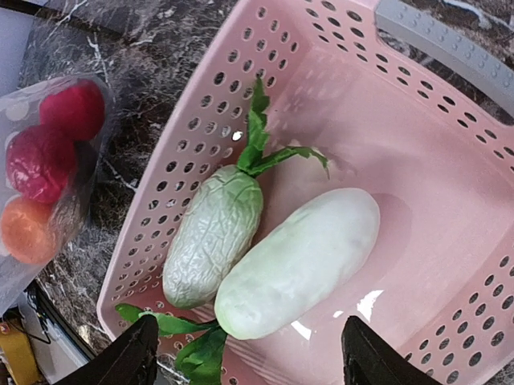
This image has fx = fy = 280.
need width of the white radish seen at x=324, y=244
5.0 centimetres
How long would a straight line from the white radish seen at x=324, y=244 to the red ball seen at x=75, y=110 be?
26.2 centimetres
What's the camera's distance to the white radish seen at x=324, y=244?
13.8 centimetres
